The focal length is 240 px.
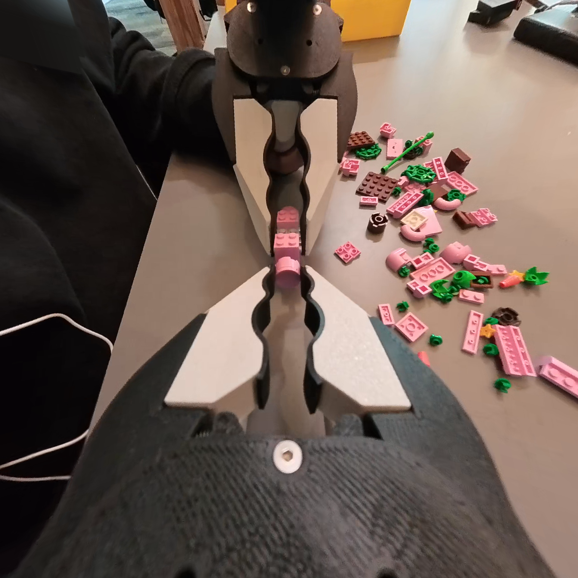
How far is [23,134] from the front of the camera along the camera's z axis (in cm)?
17.3

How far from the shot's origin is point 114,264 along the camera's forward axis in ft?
0.72

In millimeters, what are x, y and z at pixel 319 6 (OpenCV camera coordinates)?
(19, -178, 152)

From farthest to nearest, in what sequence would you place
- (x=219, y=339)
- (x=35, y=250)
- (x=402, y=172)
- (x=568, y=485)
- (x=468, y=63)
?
(x=468, y=63) → (x=402, y=172) → (x=35, y=250) → (x=568, y=485) → (x=219, y=339)

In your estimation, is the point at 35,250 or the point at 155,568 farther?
the point at 35,250

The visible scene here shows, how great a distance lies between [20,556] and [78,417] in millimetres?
129

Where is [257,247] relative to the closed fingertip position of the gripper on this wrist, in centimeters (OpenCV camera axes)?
(-2.9, -2.4, 7.5)

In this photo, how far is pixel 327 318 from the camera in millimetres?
93

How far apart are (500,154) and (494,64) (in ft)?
0.66

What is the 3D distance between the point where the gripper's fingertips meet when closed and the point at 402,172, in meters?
0.18

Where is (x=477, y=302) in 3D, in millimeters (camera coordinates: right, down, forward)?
(141, 10, 181)

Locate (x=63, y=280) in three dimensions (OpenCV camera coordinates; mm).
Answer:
(-165, -6, 177)

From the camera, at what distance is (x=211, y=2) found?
5.419 ft

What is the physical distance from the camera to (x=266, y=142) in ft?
0.52

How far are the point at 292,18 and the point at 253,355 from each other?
20.5 cm

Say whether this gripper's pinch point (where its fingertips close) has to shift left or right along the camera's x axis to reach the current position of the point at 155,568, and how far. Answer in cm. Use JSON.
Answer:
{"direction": "left", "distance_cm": 2.0}

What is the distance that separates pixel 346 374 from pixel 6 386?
0.710 ft

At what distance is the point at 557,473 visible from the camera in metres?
0.13

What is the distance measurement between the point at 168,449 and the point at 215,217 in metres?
0.23

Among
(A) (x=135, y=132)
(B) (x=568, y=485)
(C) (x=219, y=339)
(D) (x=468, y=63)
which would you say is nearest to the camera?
(C) (x=219, y=339)

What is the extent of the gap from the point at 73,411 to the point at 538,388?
32.3cm

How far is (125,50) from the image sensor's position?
276 mm

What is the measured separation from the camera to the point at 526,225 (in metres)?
0.21

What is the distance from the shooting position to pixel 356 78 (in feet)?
1.17

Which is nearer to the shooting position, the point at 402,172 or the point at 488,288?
the point at 488,288

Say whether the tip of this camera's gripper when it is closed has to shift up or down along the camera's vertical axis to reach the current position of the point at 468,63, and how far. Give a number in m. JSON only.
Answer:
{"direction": "up", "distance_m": 0.308}
